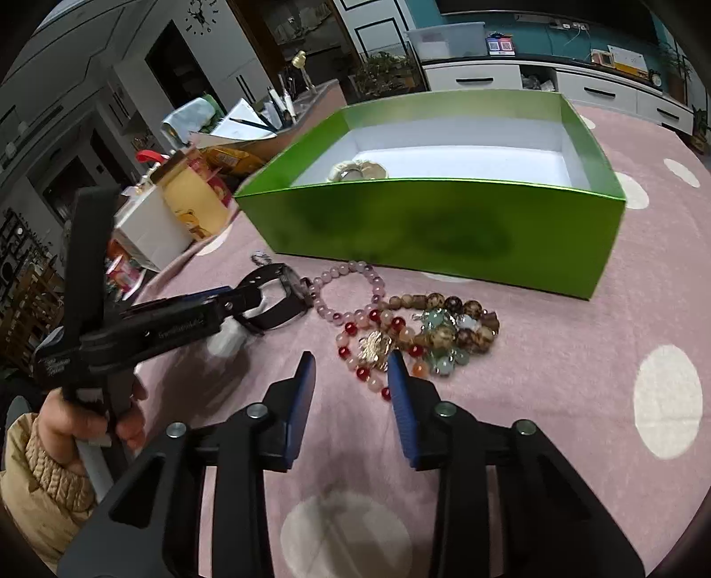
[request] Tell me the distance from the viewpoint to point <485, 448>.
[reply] I'd say 0.06 m.
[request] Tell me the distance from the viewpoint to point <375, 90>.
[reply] I'd say 1.53 m.
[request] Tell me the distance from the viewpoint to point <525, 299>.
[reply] I'd say 0.14 m.
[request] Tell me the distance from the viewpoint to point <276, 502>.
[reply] I'd say 0.12 m.
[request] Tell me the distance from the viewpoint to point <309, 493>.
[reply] I'd say 0.12 m.
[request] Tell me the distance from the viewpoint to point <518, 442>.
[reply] I'd say 0.06 m.
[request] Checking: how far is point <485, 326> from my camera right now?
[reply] 0.13 m, roughly.
